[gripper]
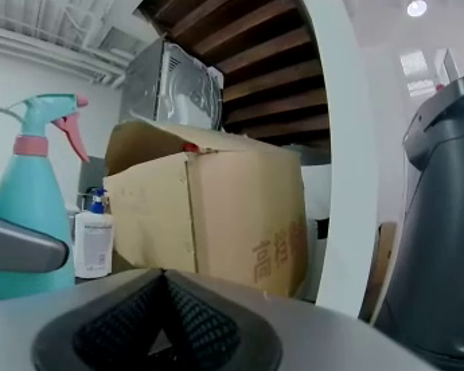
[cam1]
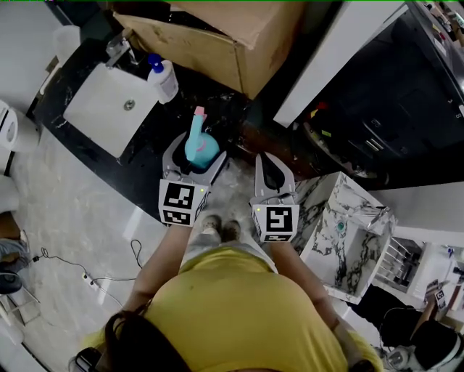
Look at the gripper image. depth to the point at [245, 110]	2169 mm.
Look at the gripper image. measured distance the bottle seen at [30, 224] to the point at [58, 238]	24 mm.
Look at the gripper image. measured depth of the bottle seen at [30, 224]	94 mm.
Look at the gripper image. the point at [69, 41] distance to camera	1663 mm.
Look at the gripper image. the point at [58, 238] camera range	109 mm.
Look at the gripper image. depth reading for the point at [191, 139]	354 mm.
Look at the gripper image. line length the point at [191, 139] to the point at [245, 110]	1964 mm.
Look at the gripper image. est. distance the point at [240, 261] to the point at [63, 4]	2651 mm.
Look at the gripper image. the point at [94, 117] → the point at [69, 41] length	1100 mm.
